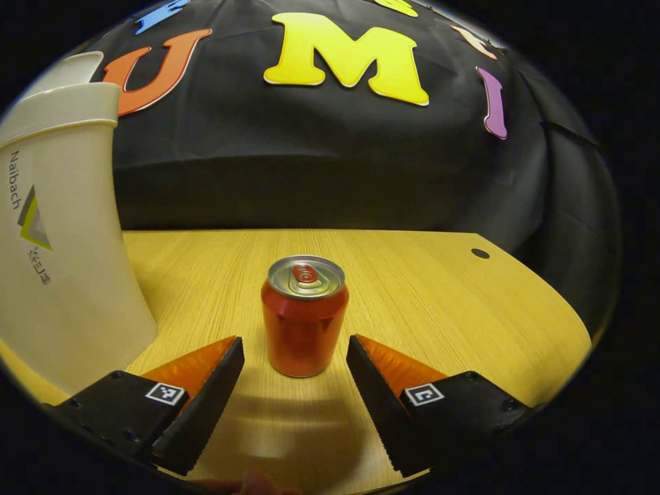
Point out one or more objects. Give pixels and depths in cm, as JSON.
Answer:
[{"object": "wooden desk", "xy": [428, 302], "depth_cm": 28.3}]

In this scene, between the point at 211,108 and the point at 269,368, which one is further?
the point at 211,108

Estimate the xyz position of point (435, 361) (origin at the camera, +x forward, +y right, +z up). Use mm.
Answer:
(188, 117, -134)

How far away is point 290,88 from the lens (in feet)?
0.98

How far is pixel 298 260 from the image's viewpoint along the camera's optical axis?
15.7 centimetres

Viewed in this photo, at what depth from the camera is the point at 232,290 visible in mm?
271

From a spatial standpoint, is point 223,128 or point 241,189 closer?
point 223,128

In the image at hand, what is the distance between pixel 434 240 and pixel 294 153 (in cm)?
38.8

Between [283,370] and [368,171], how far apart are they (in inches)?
16.07

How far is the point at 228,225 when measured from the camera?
44.2cm

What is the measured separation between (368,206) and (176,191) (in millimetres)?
408

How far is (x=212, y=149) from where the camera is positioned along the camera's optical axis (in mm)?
325

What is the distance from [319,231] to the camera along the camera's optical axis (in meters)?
0.48

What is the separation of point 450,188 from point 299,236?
1.312 feet

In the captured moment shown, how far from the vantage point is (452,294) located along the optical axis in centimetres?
30.4

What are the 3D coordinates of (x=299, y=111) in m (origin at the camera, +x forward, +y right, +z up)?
(0.326, -0.045, 0.279)

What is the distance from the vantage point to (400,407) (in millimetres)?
64

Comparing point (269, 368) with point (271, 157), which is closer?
point (269, 368)
